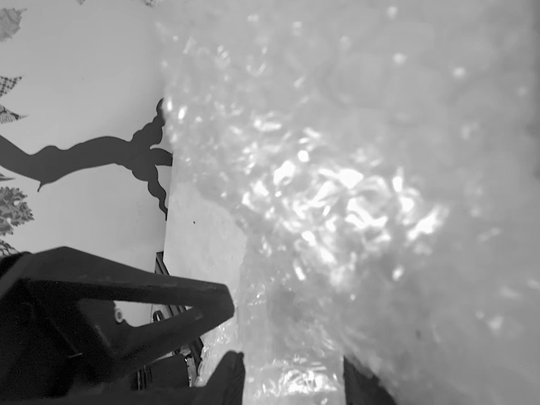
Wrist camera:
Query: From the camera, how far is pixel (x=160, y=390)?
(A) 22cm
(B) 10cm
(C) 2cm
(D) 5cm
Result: B
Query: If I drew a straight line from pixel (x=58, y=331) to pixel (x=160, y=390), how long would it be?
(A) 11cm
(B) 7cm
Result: B
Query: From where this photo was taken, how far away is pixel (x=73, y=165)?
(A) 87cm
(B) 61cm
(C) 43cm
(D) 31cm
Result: B
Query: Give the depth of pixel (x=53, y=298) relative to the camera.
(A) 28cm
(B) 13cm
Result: B
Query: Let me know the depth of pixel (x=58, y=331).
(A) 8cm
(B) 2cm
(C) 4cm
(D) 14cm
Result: D
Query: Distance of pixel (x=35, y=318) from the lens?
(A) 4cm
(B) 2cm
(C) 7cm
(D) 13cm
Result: D
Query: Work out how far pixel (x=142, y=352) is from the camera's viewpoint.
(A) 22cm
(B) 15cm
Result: B
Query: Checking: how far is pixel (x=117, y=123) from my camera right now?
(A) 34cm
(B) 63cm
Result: B
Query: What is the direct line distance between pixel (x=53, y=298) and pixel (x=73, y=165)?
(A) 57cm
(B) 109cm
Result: A
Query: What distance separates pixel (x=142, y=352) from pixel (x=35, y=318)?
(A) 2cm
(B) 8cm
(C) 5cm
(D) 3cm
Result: C
